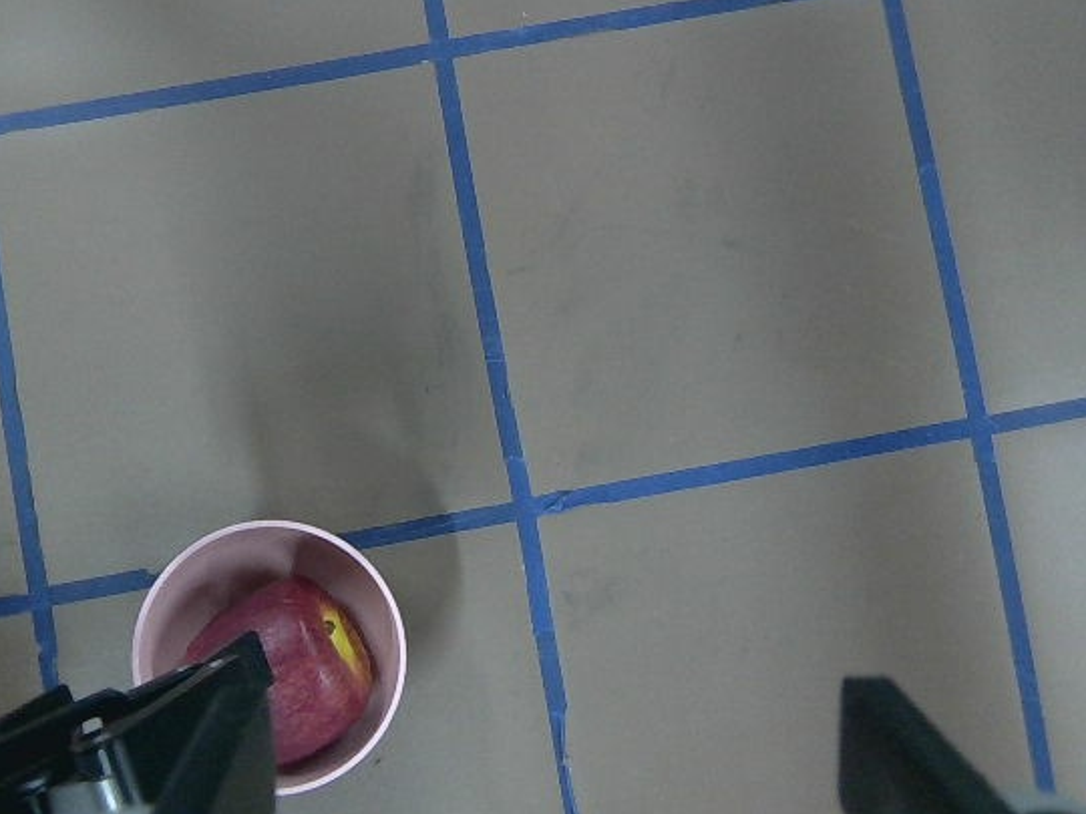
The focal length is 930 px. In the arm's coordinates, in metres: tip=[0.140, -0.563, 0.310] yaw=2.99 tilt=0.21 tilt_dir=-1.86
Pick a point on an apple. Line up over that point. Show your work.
Apple: at (322, 666)
Where the gripper would land: (494, 551)
Error right in the image ≈ -0.077 m
Error up in the image ≈ -0.042 m
Image right, in the arm's axes = (cos(yaw), sin(yaw)) = (cos(2.99), sin(2.99)) = (-0.989, 0.151)
Image up, in the arm's axes = (-sin(yaw), cos(yaw)) = (-0.151, -0.989)
Move = error right · image right + error up · image up = -0.077 · (-0.989, 0.151) + (-0.042) · (-0.151, -0.989) = (0.082, 0.030) m
Target = tip + move = (0.140, -0.563) + (0.082, 0.030) = (0.222, -0.533) m
Length of the move = √(0.082² + 0.030²) = 0.087 m
Already lined up (within 0.02 m)? 0.087 ≥ 0.02, so no
